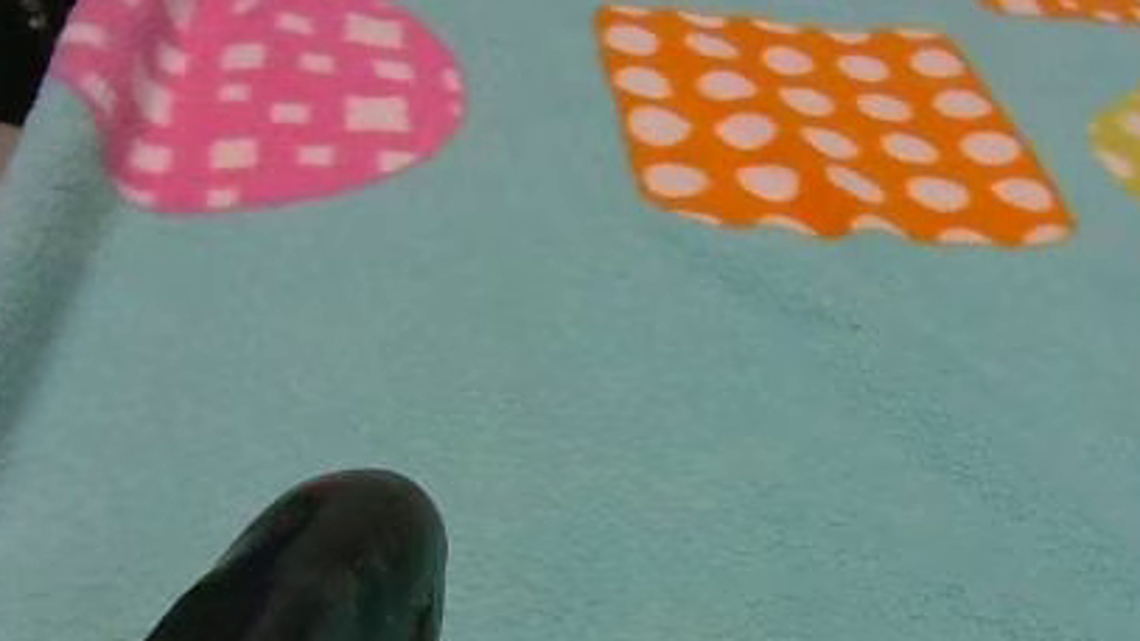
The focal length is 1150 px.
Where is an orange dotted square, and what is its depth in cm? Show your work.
Location: (808, 130)
Edge pixels: (621, 113), (1026, 145)
Span in the image = sqrt((1026 - 621)^2 + (145 - 113)^2) = 406 px
Physical span: about 13.5 cm
Depth = focal length * physical span / span in the image = 1150 * 13.5 / 406 = 38.2 cm
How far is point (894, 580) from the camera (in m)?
0.240
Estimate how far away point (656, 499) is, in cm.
24.4
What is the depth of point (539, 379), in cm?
26.3
